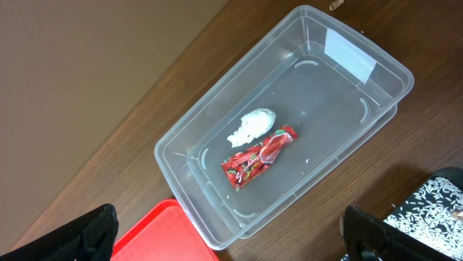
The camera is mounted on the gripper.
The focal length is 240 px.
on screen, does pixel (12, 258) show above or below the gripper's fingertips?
below
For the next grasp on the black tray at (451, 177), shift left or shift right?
right
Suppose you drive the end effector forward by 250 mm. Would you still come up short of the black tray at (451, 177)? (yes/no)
no
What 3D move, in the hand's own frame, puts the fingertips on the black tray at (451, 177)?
283 mm to the right, then 109 mm down, then 176 mm forward
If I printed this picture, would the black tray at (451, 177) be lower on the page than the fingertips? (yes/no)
no
